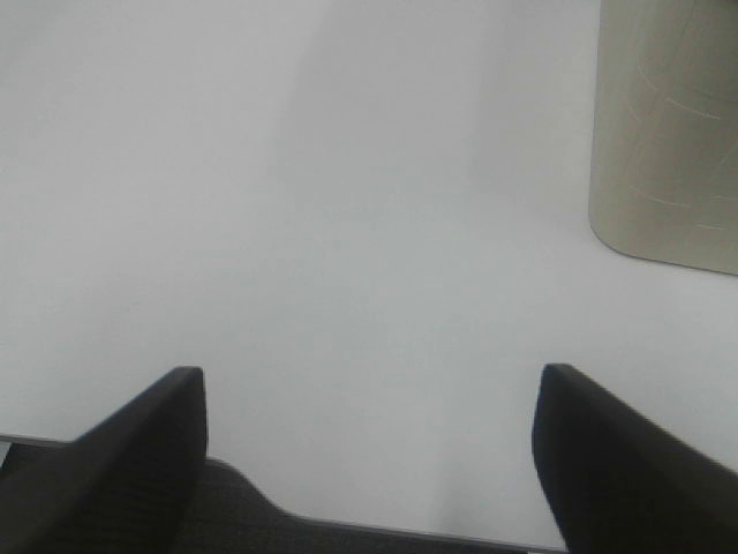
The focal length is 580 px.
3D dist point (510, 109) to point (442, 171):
0.087 metres
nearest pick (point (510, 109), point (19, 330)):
point (19, 330)
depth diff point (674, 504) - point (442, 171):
-0.360 metres
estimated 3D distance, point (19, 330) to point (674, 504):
0.394 metres
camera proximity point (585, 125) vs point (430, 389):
point (430, 389)
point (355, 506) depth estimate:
0.311 metres
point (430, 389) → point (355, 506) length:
0.077 metres
